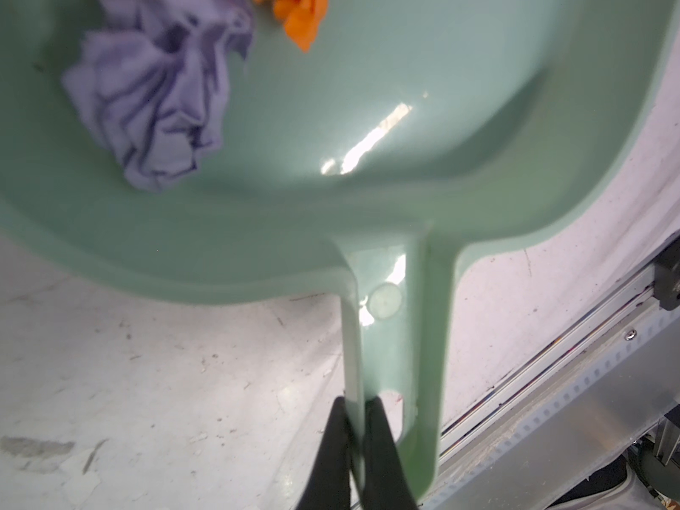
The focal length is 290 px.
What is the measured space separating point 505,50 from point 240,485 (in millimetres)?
205

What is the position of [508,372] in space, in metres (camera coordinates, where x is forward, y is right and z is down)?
(0.184, 0.112, 0.072)

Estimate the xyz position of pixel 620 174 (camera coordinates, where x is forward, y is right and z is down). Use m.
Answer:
(0.121, 0.127, -0.034)

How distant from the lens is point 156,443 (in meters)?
0.12

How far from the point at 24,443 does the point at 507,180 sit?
0.568 feet

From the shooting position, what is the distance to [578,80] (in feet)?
0.25

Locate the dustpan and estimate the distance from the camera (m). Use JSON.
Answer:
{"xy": [355, 110], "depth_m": 0.075}

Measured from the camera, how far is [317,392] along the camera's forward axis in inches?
5.24

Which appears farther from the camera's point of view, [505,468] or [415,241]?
[505,468]

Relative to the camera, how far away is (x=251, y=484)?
0.15 meters

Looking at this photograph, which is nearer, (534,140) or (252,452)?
(534,140)

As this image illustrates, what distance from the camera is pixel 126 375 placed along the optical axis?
9.9cm

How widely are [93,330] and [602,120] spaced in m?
0.15

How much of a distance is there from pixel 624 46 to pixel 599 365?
264mm

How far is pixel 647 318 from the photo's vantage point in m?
0.21

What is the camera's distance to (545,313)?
0.16m

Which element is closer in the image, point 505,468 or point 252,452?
point 252,452

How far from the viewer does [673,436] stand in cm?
48.3
